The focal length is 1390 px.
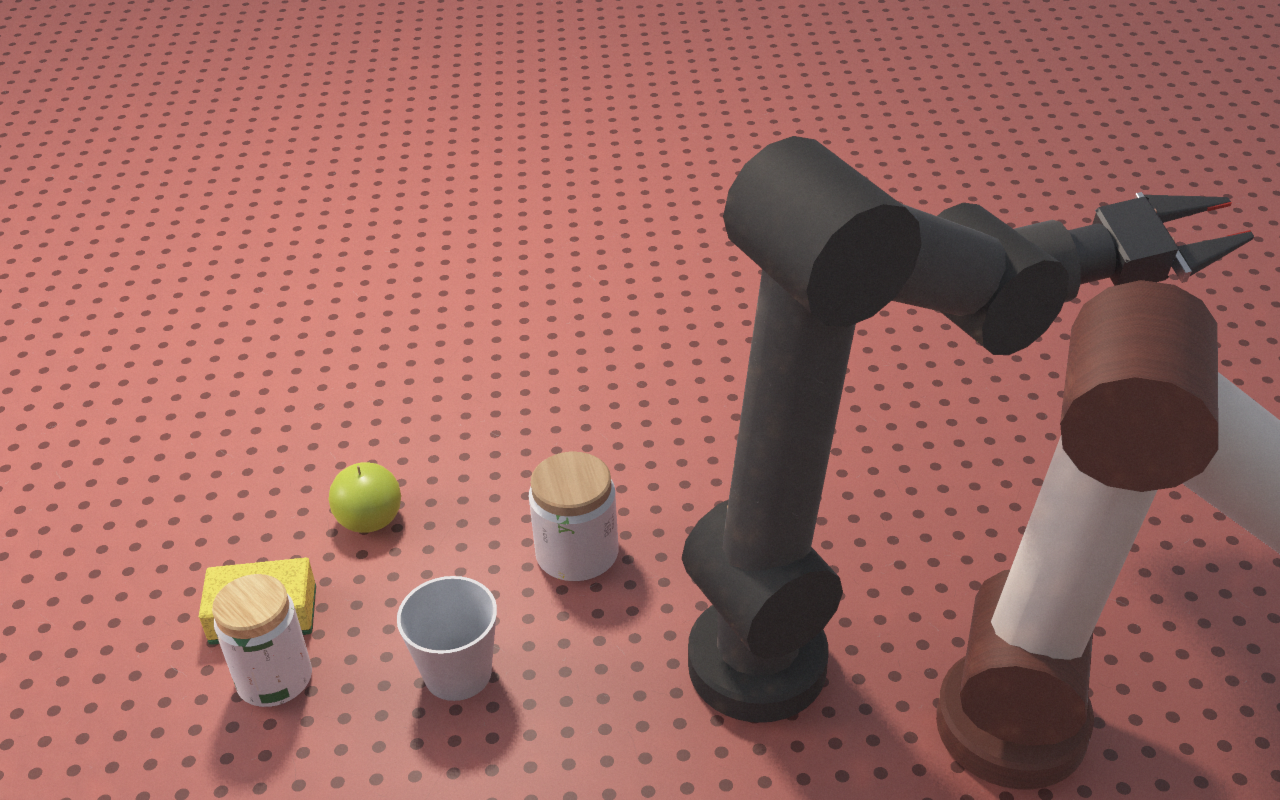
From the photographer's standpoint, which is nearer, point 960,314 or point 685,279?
point 960,314

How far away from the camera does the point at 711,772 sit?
3.848 ft

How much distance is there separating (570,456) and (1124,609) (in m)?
0.536

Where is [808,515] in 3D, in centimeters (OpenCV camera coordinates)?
(13.3, 9.1, 109.4)

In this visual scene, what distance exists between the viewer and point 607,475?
1.297 metres

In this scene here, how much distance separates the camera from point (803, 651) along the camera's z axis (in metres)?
1.223

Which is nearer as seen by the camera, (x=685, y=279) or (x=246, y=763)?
(x=246, y=763)

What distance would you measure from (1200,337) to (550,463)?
614 millimetres

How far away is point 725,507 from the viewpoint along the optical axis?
1.168m

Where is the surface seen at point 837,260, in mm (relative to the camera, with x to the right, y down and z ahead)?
(130, -92, 913)

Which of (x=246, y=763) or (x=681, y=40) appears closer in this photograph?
(x=246, y=763)

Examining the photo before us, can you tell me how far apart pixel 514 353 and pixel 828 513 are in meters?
0.427

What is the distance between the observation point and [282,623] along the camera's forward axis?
1.189 meters

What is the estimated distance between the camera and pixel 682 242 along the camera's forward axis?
5.779 ft

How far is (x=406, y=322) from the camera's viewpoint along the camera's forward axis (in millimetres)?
1653

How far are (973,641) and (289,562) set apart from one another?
63.1 cm

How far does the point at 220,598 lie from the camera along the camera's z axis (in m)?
1.190
